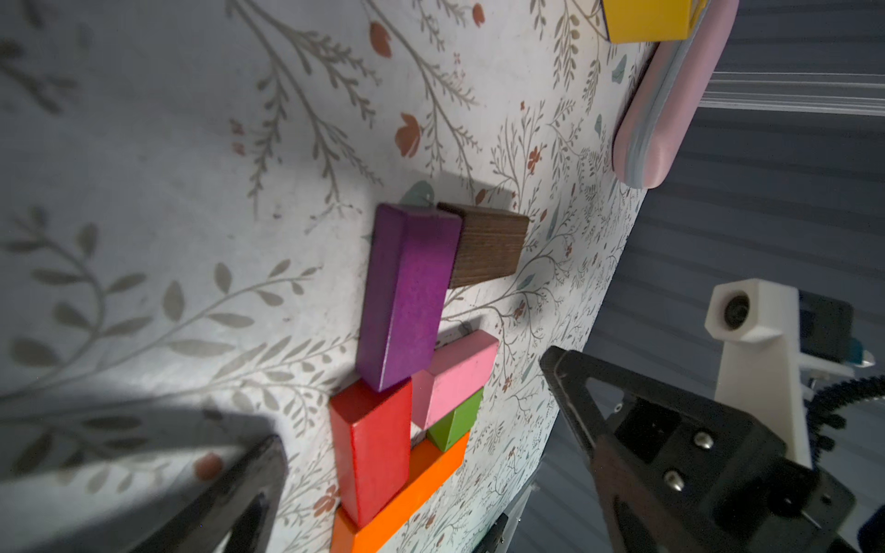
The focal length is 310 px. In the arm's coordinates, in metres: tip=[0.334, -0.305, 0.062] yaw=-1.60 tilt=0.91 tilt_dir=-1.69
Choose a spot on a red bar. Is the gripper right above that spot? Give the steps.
Red bar: at (371, 445)
Spot straight below the gripper: (379, 401)
Offset right in the image ≈ -0.007 m
Offset up in the image ≈ -0.016 m
Image right, in the arm's axes = (cos(yaw), sin(yaw)) = (cos(-1.60), sin(-1.60)) = (-0.029, -1.000)
Image up, in the arm's axes = (-sin(yaw), cos(yaw)) = (1.000, -0.029)
Move = offset right * image right + offset up * image up = -0.007 * (-0.029, -1.000) + (-0.016) * (1.000, -0.029) = (-0.016, 0.007) m
Goal = tip + move = (0.334, -0.305) + (-0.016, 0.007) = (0.318, -0.298) m
Length of the move = sqrt((-0.016)^2 + 0.007^2) = 0.017 m
Lined up (within 0.02 m)? 0.017 < 0.02, so yes
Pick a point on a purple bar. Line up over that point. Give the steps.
Purple bar: at (407, 291)
Spot straight below the gripper: (379, 401)
Offset right in the image ≈ 0.014 m
Offset up in the image ≈ 0.037 m
Image right, in the arm's axes = (cos(yaw), sin(yaw)) = (cos(-1.60), sin(-1.60)) = (-0.029, -1.000)
Image up, in the arm's axes = (-sin(yaw), cos(yaw)) = (1.000, -0.029)
Move = offset right * image right + offset up * image up = 0.014 * (-0.029, -1.000) + 0.037 * (1.000, -0.029) = (0.037, -0.015) m
Goal = tip + move = (0.334, -0.305) + (0.037, -0.015) = (0.371, -0.320) m
Length of the move = sqrt(0.037^2 + (-0.015)^2) = 0.040 m
Lined up to begin with (within 0.02 m)? 0.040 >= 0.02, so no
